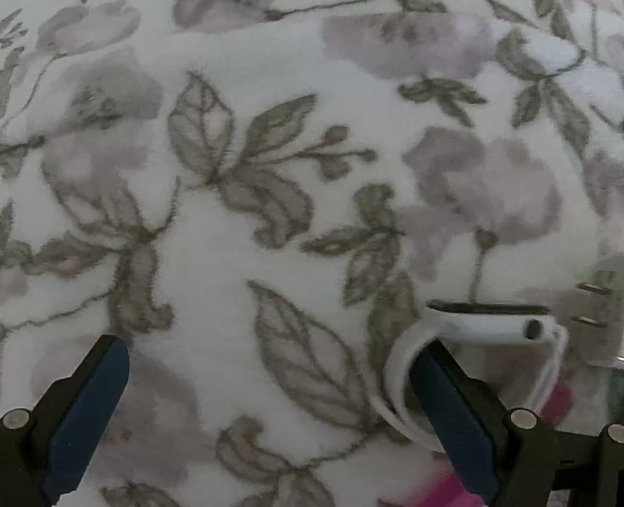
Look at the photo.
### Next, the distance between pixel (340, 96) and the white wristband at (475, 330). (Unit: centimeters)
9.5

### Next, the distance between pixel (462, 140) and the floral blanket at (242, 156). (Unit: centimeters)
8.4

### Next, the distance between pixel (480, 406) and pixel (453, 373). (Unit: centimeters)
1.5

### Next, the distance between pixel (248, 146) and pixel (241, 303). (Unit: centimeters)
5.6

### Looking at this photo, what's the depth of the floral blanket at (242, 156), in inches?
5.2

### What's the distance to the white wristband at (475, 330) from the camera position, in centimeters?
9.9

